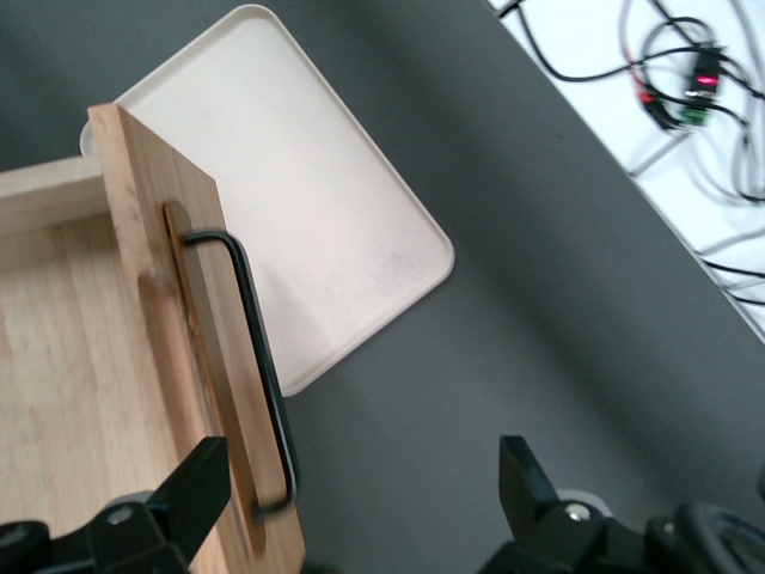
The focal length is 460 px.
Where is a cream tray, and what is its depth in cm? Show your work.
Position in the image: (299, 203)
Endpoints: (168, 58), (377, 331)
Size in pixels = √((377 − 168)² + (331 − 58)²) = 344 px
Physical size ≈ 39.2 cm
Depth = focal length × physical size / size in pixels = 460 × 39.2 / 344 = 52.4 cm
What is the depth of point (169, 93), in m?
0.524
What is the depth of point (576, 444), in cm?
53.3
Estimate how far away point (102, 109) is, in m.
0.203
